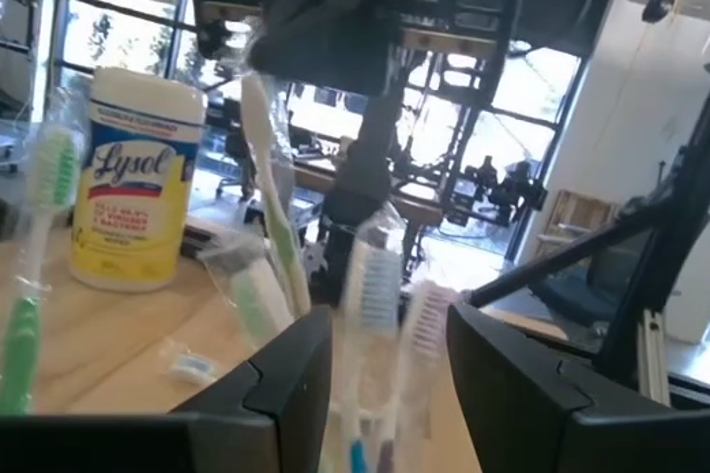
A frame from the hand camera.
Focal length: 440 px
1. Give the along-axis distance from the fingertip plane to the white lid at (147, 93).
Around 32.3 centimeters to go.
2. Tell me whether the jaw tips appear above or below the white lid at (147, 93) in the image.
In the image, the jaw tips are below the white lid at (147, 93).
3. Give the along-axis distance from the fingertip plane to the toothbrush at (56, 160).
Around 5.8 centimeters to go.
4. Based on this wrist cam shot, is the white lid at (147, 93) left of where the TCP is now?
Yep.
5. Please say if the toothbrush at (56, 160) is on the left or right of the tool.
Looks like left.
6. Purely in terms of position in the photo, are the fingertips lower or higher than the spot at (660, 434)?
The fingertips are higher in the photo.
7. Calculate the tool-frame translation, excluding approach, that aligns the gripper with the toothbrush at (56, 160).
You'd move 11.6 centimeters to the left and 2.9 centimeters up.
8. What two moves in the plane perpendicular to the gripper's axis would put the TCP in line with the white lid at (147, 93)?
To line the gripper up with the white lid at (147, 93) in its own frame, it should move 20.0 centimeters to the left and 4.3 centimeters up.
